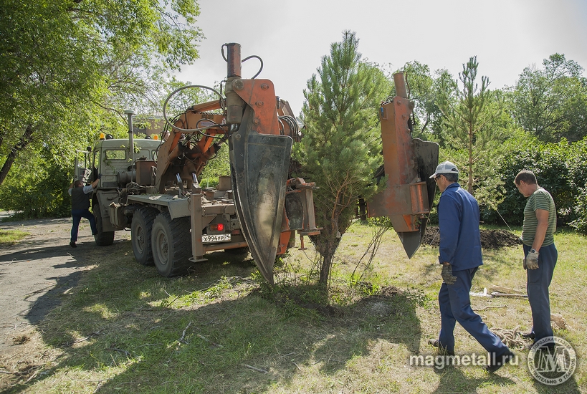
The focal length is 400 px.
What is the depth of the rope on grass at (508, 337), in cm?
396.3
